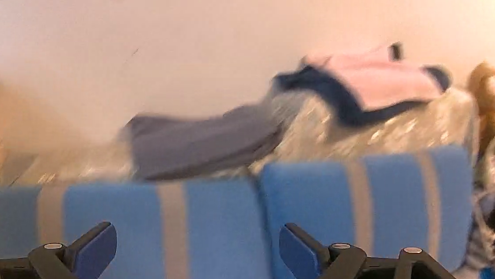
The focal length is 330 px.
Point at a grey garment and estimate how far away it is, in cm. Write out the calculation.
Pixel: (170, 148)
Edge pixels: (132, 149), (281, 135)
Apparent size = √((281 - 132)² + (149 - 135)²) = 150 px
Actual size ≈ 30.2 cm
Distance from the camera = focal length · actual size / apparent size = 330 · 30.2 / 150 = 66.4 cm
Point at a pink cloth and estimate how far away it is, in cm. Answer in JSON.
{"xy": [379, 82], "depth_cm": 63.3}
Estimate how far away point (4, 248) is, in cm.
44.4
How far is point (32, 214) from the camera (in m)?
0.471
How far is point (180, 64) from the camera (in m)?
0.760
